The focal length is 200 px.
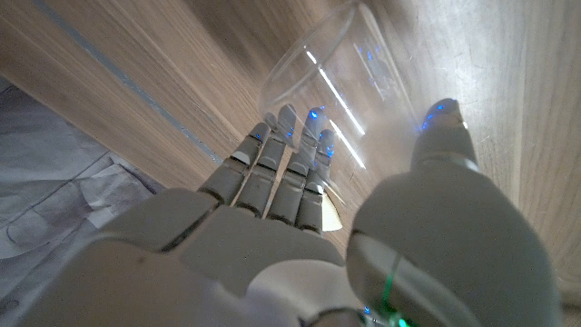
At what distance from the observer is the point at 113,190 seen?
0.437m

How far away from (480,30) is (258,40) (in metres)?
0.170

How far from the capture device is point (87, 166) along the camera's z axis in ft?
1.353

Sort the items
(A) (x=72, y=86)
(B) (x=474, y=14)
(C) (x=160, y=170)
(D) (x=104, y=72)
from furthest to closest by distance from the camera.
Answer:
(C) (x=160, y=170), (A) (x=72, y=86), (D) (x=104, y=72), (B) (x=474, y=14)

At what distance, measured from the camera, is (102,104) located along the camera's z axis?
32.4 cm

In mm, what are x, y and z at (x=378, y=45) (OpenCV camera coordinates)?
(62, -86, 150)

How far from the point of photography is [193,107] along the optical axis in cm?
27.2

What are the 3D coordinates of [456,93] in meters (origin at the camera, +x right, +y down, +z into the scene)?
(0.139, -0.061, 0.173)

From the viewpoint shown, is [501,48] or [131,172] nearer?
[501,48]

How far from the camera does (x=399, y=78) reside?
16.6cm

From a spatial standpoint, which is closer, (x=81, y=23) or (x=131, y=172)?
(x=81, y=23)

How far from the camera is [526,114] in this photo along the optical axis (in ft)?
0.560

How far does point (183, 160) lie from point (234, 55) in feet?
0.821

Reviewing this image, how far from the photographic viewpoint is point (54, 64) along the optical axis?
284mm

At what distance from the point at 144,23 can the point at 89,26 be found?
79 mm

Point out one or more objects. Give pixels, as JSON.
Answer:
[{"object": "beaker", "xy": [331, 77]}]

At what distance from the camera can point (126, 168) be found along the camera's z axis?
18.14 inches

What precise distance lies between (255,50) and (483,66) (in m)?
0.188
